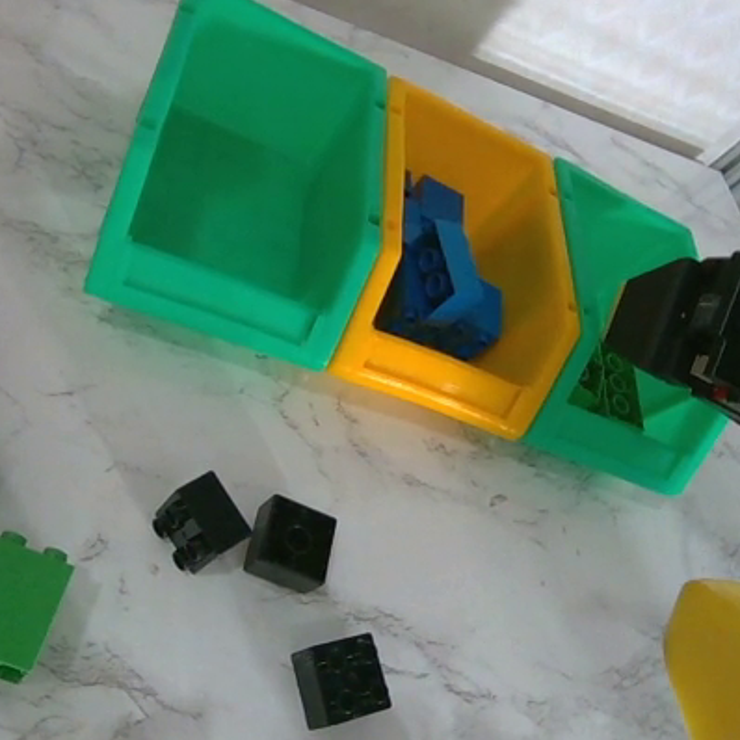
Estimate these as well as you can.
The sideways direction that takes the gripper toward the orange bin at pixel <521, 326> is right.
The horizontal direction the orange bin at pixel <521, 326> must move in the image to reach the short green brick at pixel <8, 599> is left.
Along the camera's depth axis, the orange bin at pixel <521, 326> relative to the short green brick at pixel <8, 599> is farther.
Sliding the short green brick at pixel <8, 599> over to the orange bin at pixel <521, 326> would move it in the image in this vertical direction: up.
